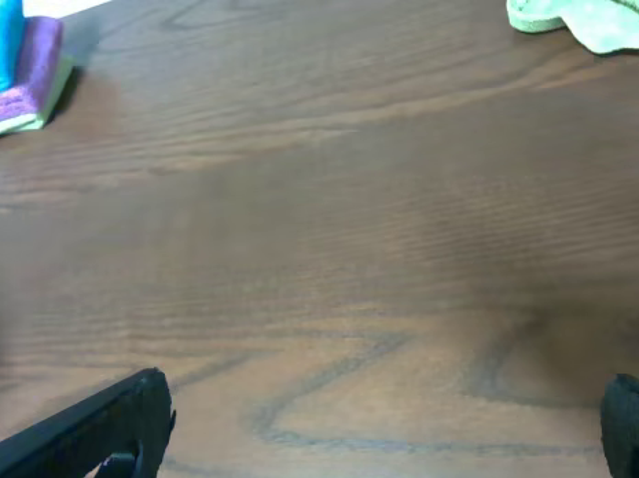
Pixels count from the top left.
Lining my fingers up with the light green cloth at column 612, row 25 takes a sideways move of 17 centimeters to the right.
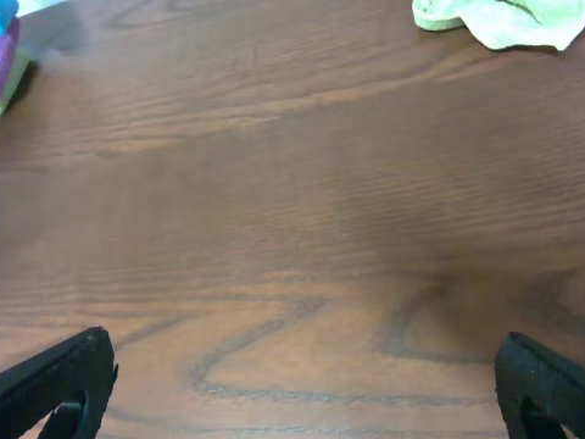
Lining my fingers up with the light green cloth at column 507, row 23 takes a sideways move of 17 centimeters to the right.
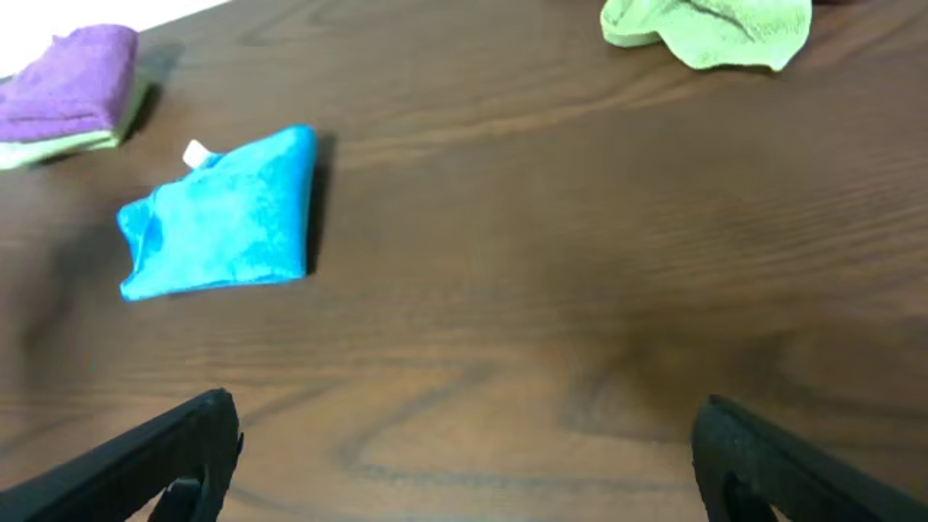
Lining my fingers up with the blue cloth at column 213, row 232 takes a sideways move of 18 centimeters to the left.
